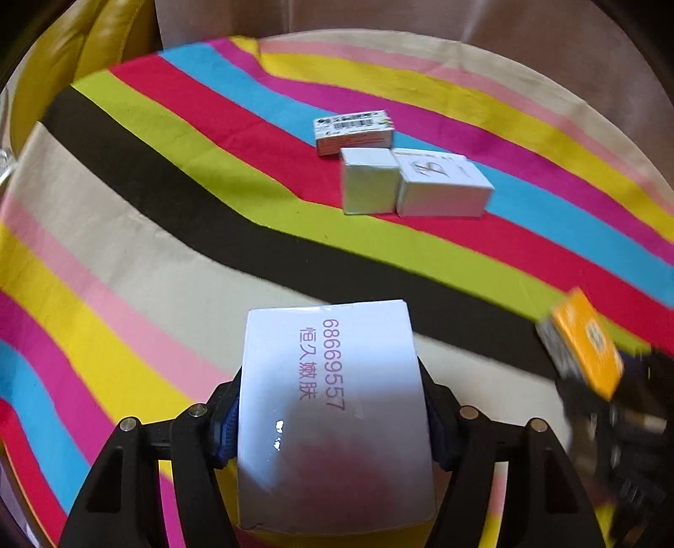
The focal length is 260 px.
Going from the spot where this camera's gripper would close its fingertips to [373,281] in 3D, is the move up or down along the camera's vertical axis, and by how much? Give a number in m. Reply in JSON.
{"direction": "up", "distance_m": 0.039}

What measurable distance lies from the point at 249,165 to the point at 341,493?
0.637 feet

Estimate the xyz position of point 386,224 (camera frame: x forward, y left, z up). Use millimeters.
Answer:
(165, -35, 42)

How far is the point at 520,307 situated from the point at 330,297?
114 millimetres

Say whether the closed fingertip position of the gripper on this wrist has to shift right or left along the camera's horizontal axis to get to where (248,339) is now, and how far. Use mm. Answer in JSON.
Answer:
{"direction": "left", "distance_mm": 34}

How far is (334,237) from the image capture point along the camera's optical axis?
15.6cm

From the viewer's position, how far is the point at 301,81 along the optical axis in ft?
0.714

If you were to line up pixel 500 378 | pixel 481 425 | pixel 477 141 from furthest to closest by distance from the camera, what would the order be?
pixel 477 141
pixel 500 378
pixel 481 425

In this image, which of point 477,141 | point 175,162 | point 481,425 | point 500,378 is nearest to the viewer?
point 481,425

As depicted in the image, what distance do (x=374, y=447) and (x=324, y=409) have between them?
0.070 ft

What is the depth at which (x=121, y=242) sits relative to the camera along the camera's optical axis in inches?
4.88

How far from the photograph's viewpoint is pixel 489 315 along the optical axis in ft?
0.405

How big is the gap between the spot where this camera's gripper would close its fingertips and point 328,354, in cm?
4.2

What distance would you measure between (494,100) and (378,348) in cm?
25.6

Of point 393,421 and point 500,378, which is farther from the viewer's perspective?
point 500,378

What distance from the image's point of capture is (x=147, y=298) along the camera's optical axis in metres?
0.125

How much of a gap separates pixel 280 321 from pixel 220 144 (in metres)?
0.143

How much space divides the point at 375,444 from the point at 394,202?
144mm

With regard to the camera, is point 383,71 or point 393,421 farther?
point 383,71

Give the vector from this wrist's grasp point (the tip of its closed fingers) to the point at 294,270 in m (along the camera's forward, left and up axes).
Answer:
(0.010, 0.021, 0.045)

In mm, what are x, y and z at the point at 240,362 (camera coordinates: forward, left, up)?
(108, 41, -33)

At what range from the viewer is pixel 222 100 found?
6.35 inches

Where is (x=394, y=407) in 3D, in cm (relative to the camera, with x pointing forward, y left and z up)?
(8.0, -2.1, -4.0)

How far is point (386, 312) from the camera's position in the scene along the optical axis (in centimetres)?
9.7

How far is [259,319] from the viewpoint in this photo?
4.05 inches

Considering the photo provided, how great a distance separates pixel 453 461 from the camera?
0.062 meters

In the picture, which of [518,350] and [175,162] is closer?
[518,350]
